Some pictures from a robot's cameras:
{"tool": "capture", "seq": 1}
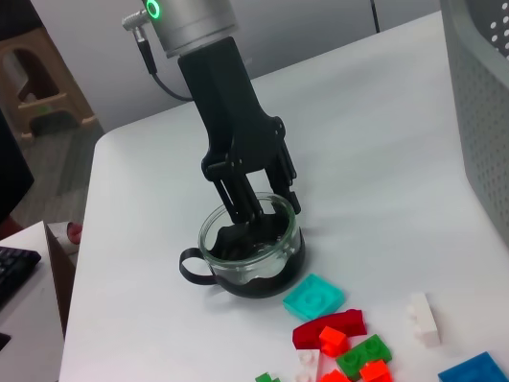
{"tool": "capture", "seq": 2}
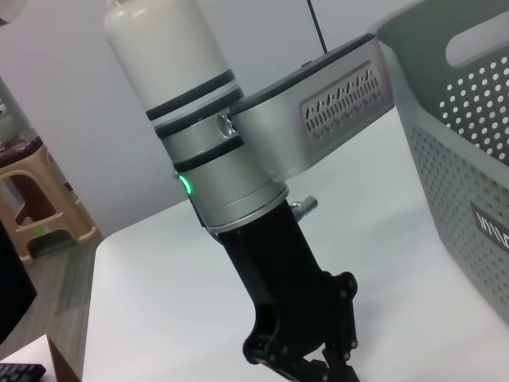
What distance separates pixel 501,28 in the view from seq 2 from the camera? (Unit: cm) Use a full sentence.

Pixel 501,28 in the view from seq 2 appears at a camera distance of 76.7 cm.

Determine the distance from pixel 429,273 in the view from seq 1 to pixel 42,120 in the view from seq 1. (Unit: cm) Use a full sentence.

The actual distance between pixel 429,273 in the view from seq 1 and pixel 42,120 in the view from seq 1 is close to 256.3 cm.

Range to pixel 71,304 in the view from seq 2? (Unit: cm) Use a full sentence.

Along the camera's viewing axis, pixel 71,304 in the view from seq 2 is 210.0 cm out.

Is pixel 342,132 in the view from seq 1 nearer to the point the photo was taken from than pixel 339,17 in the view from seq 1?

yes

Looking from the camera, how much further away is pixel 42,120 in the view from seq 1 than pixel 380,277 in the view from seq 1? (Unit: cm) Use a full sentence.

The depth of pixel 42,120 in the view from seq 1 exceeds that of pixel 380,277 in the view from seq 1 by 227.8 cm.

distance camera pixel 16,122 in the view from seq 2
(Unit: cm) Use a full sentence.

The z-distance from the camera to pixel 16,122 in the view from seq 2 is 403.5 cm.

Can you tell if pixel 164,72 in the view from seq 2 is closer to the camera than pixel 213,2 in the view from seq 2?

yes

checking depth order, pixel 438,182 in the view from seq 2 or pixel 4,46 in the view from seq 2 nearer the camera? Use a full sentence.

Of pixel 438,182 in the view from seq 2 and pixel 4,46 in the view from seq 2, the camera is closer to pixel 438,182 in the view from seq 2.

